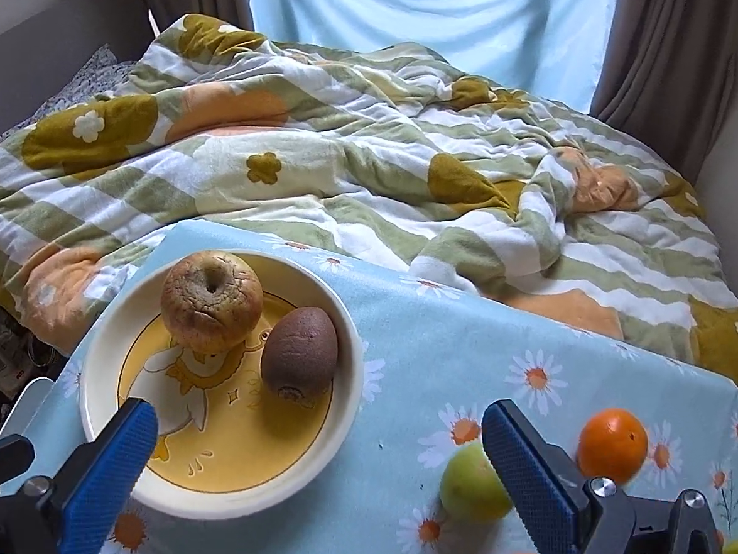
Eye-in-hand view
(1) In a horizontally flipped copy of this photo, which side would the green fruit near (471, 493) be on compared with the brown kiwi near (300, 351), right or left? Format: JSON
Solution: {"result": "left"}
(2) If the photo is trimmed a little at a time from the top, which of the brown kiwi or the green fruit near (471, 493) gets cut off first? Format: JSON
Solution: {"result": "the brown kiwi"}
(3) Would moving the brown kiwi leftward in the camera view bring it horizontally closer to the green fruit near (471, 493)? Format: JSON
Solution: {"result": "no"}
